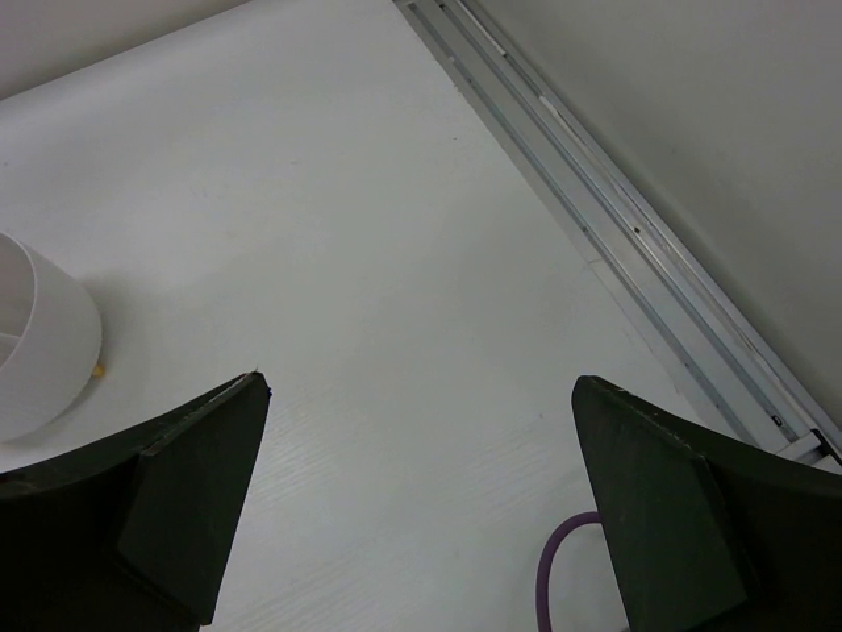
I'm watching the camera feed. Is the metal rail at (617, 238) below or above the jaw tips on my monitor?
above

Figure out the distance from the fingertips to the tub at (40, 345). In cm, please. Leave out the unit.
32.1

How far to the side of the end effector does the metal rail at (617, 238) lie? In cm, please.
17.7 to the right

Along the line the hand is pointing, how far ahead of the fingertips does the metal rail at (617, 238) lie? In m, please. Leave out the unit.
0.271

